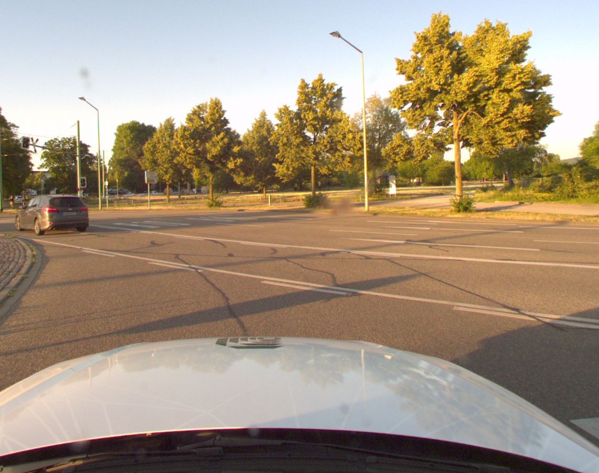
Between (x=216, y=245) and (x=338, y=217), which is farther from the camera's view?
(x=338, y=217)

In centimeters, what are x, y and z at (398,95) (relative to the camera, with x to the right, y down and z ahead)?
(523, -751, 2173)

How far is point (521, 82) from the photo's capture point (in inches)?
720

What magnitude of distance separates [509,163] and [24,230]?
154ft

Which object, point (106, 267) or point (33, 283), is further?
point (106, 267)

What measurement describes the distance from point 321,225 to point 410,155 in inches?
379

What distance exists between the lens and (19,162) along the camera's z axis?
5418 cm

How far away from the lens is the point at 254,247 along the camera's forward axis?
10.4m

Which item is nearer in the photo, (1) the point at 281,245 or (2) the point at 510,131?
(1) the point at 281,245

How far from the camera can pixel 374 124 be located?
109 feet

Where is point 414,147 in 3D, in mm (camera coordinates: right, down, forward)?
(6233, -4953, 22925)

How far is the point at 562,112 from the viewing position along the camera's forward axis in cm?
2049

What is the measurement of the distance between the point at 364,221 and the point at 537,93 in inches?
426

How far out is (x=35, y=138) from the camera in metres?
29.5

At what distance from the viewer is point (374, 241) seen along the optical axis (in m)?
11.6

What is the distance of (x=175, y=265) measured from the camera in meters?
7.81

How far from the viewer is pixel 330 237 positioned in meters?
12.5

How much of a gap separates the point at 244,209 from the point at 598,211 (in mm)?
19950

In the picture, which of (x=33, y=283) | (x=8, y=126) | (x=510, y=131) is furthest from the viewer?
(x=8, y=126)

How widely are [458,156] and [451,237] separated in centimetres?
1103

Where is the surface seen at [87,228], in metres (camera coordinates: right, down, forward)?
(-8.16, -0.25, 14.44)

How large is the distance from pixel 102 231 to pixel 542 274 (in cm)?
1357

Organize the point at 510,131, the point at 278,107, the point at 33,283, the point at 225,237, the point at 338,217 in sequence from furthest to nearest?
1. the point at 278,107
2. the point at 510,131
3. the point at 338,217
4. the point at 225,237
5. the point at 33,283
